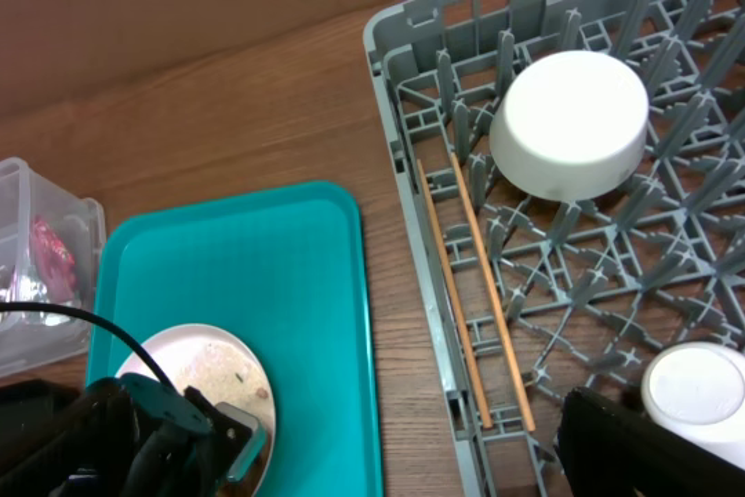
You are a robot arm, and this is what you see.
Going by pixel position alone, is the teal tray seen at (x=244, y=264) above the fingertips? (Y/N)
Y.
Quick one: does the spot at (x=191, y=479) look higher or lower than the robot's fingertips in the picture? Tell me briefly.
In the picture, the spot at (x=191, y=479) appears lower than the robot's fingertips.
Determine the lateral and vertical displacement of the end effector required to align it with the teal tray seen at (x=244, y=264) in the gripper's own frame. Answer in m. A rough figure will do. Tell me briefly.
Move the gripper 0.11 m left and 0.14 m down.
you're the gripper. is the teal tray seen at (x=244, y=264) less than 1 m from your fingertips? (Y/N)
Y
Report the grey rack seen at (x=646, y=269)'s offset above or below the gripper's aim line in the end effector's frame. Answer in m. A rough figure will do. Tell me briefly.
The gripper should go 0.09 m down.
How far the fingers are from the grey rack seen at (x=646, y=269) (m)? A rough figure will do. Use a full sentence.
From the fingertips, the distance to the grey rack seen at (x=646, y=269) comes to 0.35 m.
